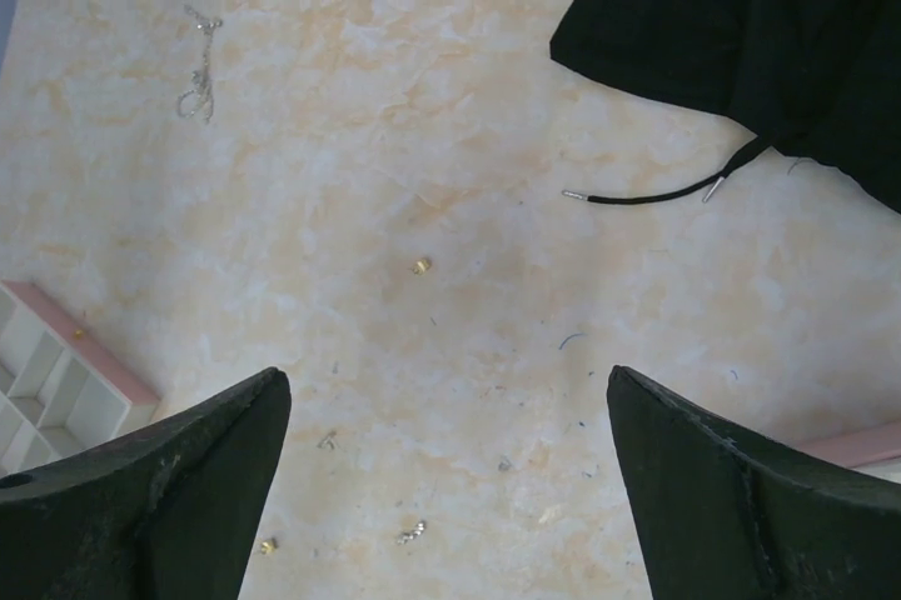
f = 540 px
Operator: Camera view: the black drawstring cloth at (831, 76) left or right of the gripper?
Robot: From what I can see, right.
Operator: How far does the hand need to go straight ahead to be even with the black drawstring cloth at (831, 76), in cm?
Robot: It's 21.5 cm.
